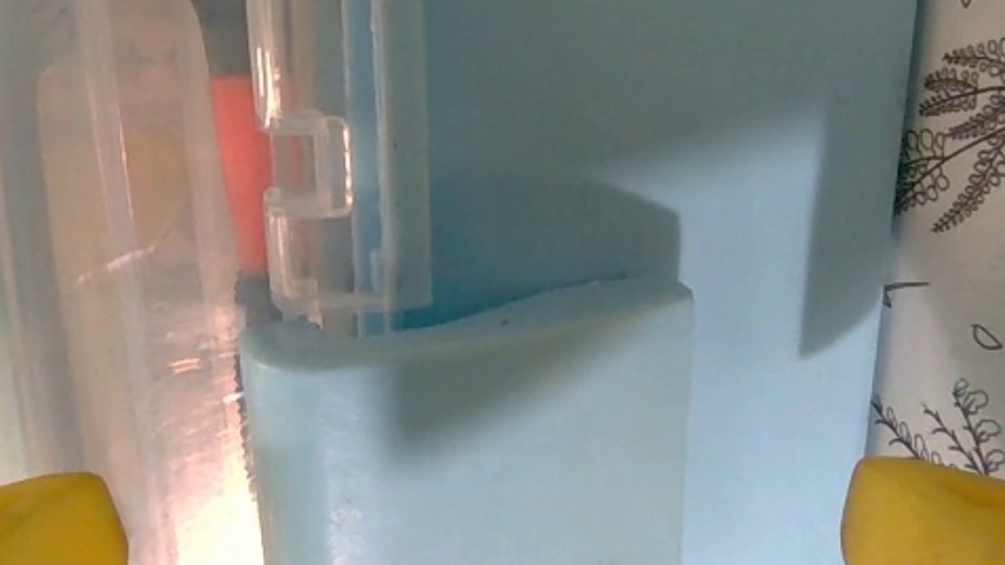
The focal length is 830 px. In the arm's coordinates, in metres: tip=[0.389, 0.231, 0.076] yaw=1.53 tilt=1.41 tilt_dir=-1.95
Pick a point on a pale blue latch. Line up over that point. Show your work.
Pale blue latch: at (464, 488)
Spot straight below the gripper: (634, 489)
Gap right in the picture ≈ 0.012 m, after correcting for the viewing angle (in raw pixels, the point is left of the landing spot)
Gap up in the picture ≈ 0.007 m
Picture right, in the arm's axes = (cos(yaw), sin(yaw)) = (cos(1.53), sin(1.53)) = (0.041, 0.999)
Picture up, in the arm's axes = (-sin(yaw), cos(yaw)) = (-0.999, 0.041)
Move = gap right · picture right + gap up · picture up = 0.012 · (0.041, 0.999) + 0.007 · (-0.999, 0.041) = (-0.007, 0.012) m
Target = tip + move = (0.389, 0.231) + (-0.007, 0.012) = (0.382, 0.243) m
Distance to move = √((-0.007)² + 0.012²) = 0.014 m
Lined up before the move (within 0.02 m)? 0.014 < 0.02, so yes
